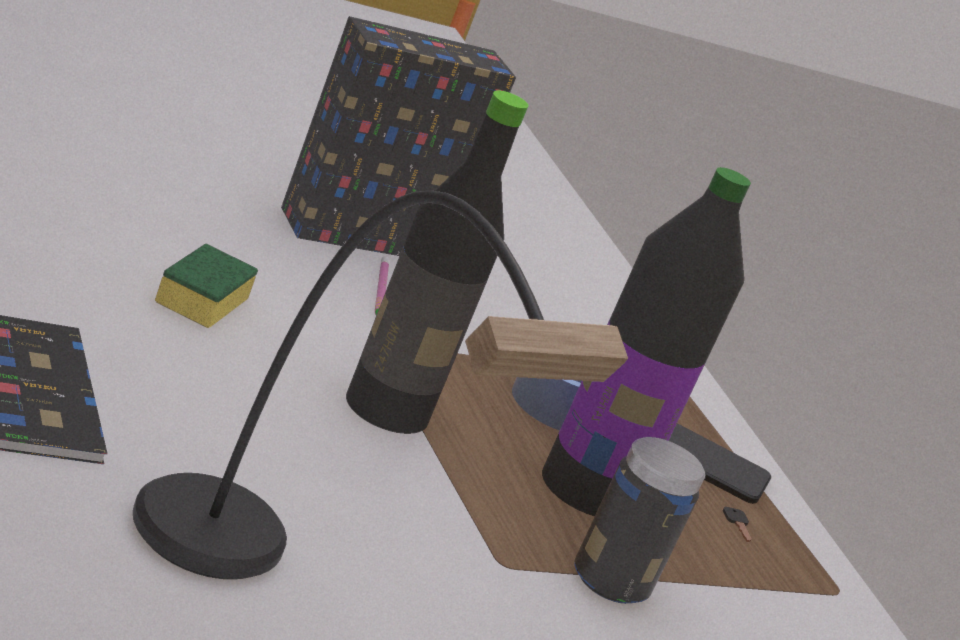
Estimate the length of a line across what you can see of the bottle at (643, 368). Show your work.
True size ≈ 31.7 cm
Endpoints: (577, 509), (736, 172)
Size in pixels = √((736 − 577)² + (509 − 172)²) = 373 px
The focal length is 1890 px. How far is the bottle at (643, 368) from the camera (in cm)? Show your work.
Distance = focal length × true size / size in pixels = 1890 × 31.7 / 373 = 160.6 cm
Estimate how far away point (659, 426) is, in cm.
157.4
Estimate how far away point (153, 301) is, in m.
1.658
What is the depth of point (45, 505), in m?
1.337
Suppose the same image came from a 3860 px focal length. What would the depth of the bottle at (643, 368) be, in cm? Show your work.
Distance = focal length × true size / size in pixels = 3860 × 31.7 / 373 = 328.0 cm
